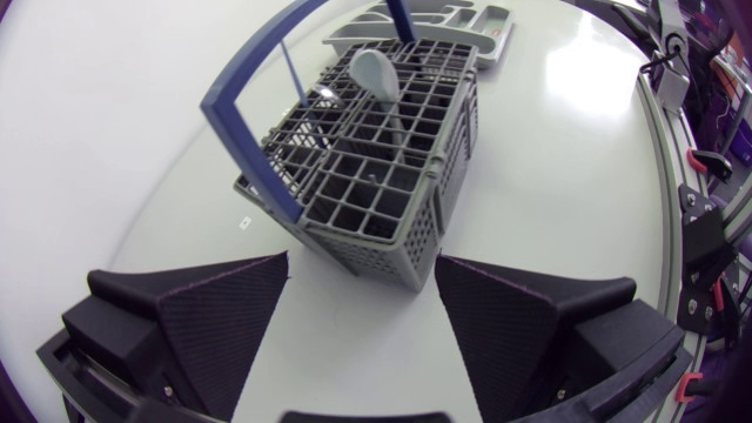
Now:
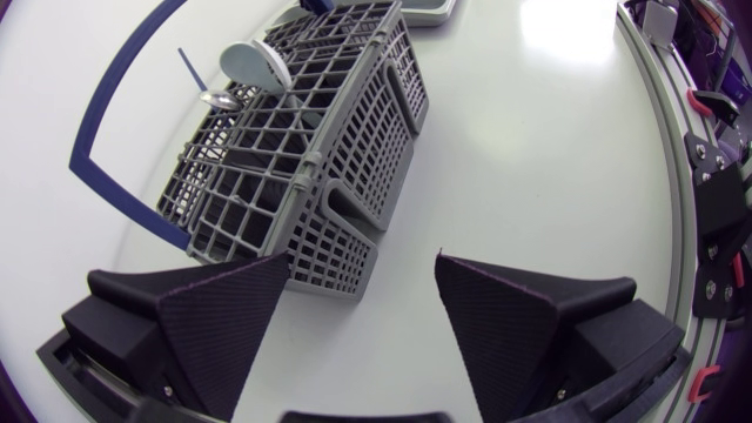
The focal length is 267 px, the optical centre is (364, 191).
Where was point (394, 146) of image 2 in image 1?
[459, 164]
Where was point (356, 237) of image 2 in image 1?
[434, 232]
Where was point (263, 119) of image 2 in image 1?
[375, 119]
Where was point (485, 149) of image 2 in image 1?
[522, 178]
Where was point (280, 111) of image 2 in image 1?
[393, 115]
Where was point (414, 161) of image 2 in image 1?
[465, 181]
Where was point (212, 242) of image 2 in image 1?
[336, 213]
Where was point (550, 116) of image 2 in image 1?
[572, 158]
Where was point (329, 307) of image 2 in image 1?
[386, 296]
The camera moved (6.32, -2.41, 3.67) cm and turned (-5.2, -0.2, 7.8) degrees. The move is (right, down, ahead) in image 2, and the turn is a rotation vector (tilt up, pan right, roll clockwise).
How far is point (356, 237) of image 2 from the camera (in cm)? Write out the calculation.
In image 1: (434, 232)
Lens distortion: small
With the camera's turn undone = (434, 232) rotated by (5.2, 0.2, -7.8) degrees = (438, 198)
Parallax in x = 438 − 356 = 82 px
Pixels from centre = 438 − 364 = 74 px
Depth = (focal length × move right − pixels from centre × move ahead) / parallax = (267 × 6.32 − 74 × 3.67) / 82 = (1687.44 − 271.58) / 82 = 1415.86 / 82 = 17.3 cm
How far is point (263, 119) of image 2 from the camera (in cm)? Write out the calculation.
In image 1: (375, 119)
Lens distortion: too large to triangulate
Depth ≈ 15.3 cm
